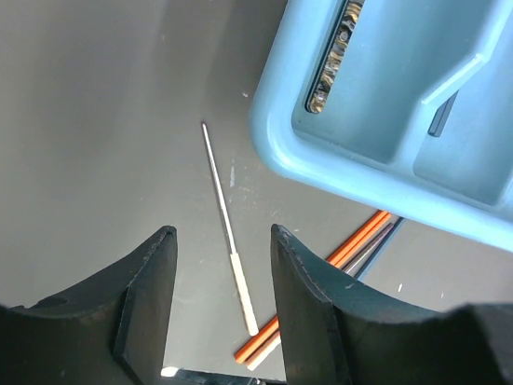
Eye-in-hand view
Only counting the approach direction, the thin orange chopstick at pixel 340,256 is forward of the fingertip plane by 3.1 inches.
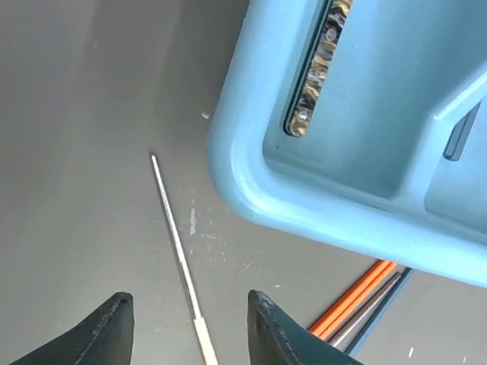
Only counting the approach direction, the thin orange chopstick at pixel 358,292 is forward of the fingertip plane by 3.8 inches.
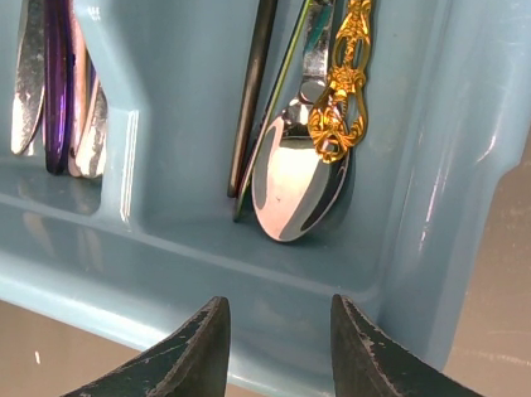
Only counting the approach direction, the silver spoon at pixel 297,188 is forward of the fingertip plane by 2.8 inches.
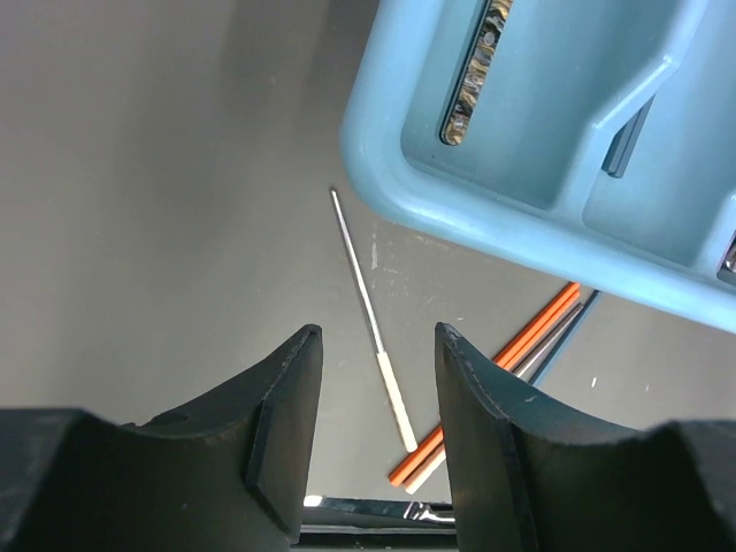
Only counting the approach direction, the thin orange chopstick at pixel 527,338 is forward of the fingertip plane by 3.5 inches.
